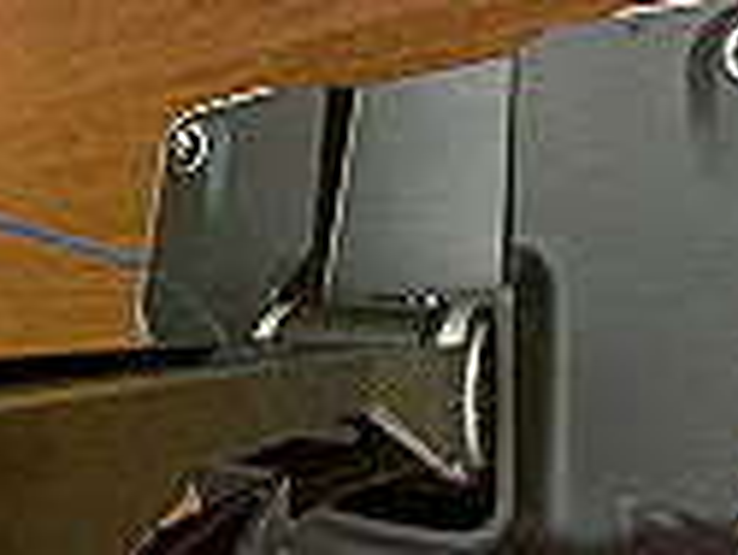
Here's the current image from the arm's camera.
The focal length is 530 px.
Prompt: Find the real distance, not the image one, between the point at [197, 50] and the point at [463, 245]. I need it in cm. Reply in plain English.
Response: Roughly 61.2 cm in a straight line.

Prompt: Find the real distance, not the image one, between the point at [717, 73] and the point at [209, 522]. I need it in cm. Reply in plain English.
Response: Roughly 43.1 cm in a straight line.

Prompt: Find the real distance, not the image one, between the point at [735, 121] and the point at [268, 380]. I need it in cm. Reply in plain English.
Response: Roughly 37.4 cm in a straight line.

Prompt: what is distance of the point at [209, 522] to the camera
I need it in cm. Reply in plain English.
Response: Depth: 18.5 cm.

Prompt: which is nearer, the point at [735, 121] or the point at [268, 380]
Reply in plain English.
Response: The point at [268, 380] is closer.

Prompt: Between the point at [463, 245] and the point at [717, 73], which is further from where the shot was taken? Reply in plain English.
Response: The point at [463, 245] is more distant.

